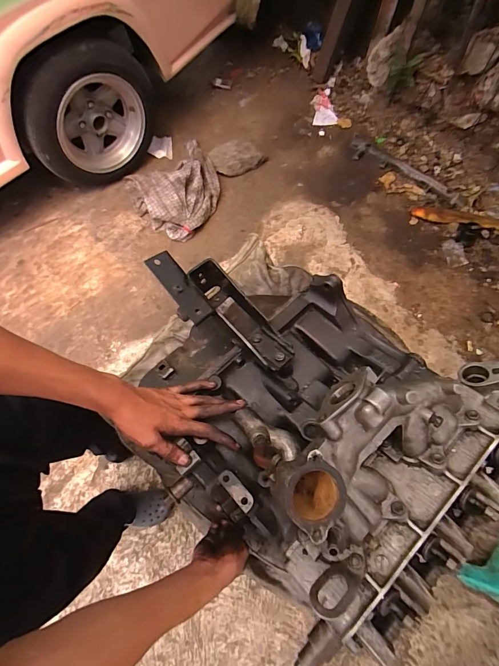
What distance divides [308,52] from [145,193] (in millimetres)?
1177

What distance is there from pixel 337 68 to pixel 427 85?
501 mm

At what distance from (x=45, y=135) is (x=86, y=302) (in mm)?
593

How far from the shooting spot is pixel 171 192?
141.4 centimetres

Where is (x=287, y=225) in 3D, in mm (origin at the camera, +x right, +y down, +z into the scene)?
(160, -455, 1465)

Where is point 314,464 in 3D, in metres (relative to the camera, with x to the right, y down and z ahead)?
(0.062, 0.127, 0.334)

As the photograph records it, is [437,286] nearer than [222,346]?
No

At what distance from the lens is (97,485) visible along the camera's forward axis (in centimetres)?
111.7

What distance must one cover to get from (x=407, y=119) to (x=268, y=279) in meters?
1.353

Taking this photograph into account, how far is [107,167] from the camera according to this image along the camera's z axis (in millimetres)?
1404

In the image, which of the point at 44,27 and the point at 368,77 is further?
the point at 368,77

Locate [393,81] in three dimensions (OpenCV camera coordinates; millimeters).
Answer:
(635, -1110, 1532)

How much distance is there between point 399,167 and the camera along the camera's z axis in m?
1.519

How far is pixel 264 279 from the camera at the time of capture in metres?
0.720

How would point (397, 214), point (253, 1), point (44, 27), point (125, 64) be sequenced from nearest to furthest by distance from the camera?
point (44, 27)
point (125, 64)
point (397, 214)
point (253, 1)

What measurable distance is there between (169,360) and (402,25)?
1747 mm

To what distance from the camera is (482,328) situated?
51.24 inches

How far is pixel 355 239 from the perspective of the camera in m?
1.454

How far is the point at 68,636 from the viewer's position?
1.029 ft

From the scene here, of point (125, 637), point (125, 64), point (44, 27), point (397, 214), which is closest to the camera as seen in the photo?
point (125, 637)

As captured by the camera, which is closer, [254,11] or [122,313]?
[122,313]

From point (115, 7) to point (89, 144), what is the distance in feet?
1.489

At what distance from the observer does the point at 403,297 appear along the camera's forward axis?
4.459 feet
